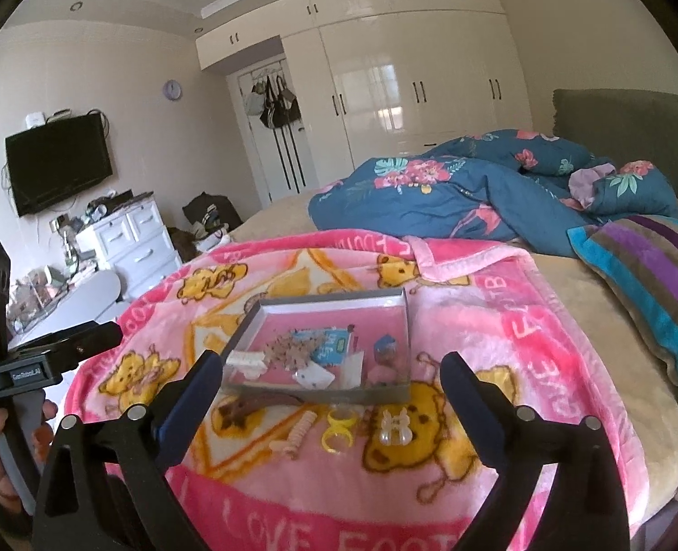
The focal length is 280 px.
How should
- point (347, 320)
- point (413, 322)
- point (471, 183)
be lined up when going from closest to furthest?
point (413, 322)
point (347, 320)
point (471, 183)

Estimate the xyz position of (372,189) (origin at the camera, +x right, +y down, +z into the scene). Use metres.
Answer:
(0.093, -0.237, 0.740)

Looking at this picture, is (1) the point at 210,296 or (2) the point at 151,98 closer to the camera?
(1) the point at 210,296

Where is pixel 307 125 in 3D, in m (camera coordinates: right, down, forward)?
(-0.309, -1.505, 2.497)

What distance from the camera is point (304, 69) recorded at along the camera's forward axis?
218.8 cm

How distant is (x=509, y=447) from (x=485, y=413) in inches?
0.61

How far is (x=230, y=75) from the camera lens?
2.699 m

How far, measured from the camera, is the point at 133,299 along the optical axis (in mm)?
1266

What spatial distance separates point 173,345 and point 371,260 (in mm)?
500

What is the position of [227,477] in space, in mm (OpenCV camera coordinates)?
(-136, 250, 257)

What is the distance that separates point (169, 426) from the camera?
63 mm

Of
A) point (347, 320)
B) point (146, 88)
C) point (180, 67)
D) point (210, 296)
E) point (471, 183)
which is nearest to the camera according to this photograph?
point (347, 320)

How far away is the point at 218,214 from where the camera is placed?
2.228 m

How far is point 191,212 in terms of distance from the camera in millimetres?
2169

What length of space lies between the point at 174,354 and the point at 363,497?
0.473 meters

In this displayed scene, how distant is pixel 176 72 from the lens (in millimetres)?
1842

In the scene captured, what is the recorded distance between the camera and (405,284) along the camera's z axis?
556 mm

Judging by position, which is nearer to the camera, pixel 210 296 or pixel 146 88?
pixel 210 296

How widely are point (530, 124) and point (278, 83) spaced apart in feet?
9.536

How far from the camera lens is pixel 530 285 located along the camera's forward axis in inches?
18.25

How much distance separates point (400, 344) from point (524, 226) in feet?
1.466

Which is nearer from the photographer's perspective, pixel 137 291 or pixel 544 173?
pixel 544 173

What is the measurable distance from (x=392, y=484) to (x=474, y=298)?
1.159 ft
